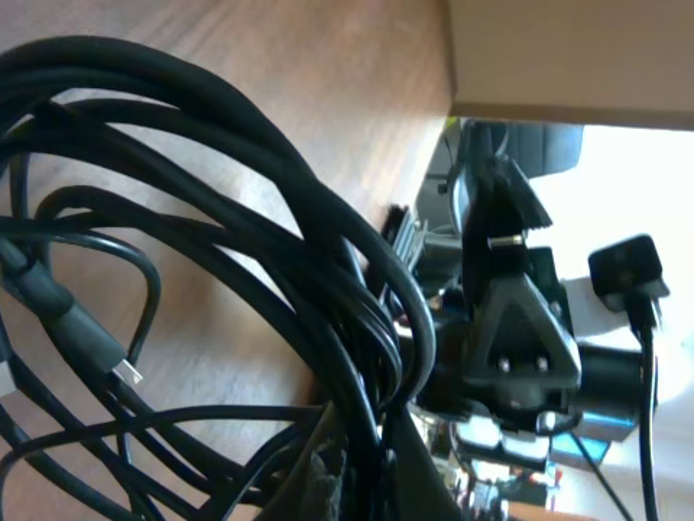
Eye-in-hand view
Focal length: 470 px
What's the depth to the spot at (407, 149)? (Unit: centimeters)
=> 61.0
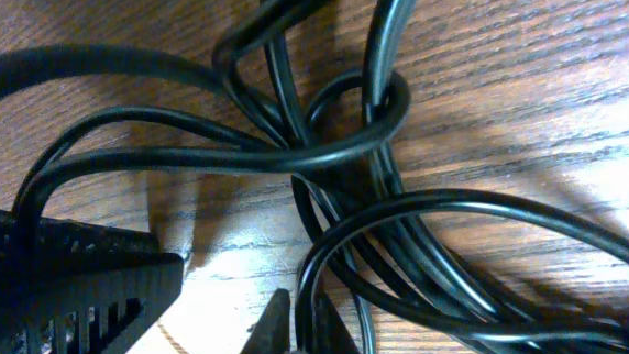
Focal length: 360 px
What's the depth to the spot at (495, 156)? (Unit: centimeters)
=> 7.0
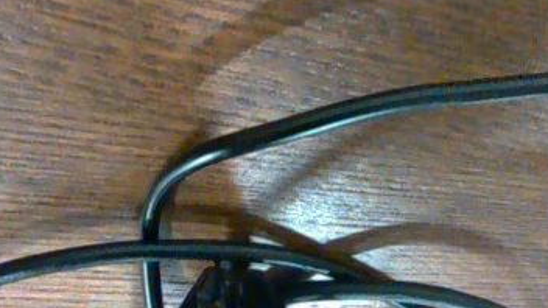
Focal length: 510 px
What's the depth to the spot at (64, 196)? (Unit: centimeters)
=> 8.4
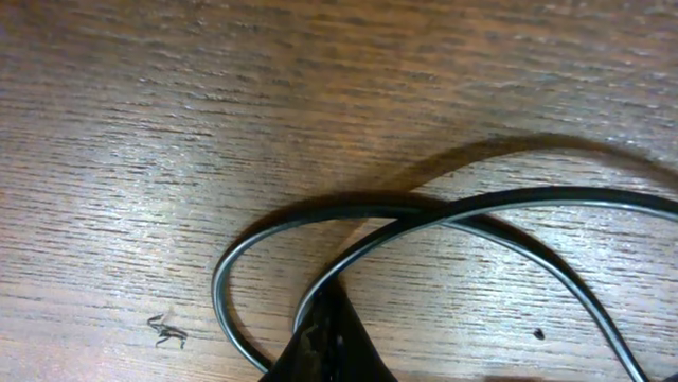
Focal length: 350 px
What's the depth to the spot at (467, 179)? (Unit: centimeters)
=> 7.1
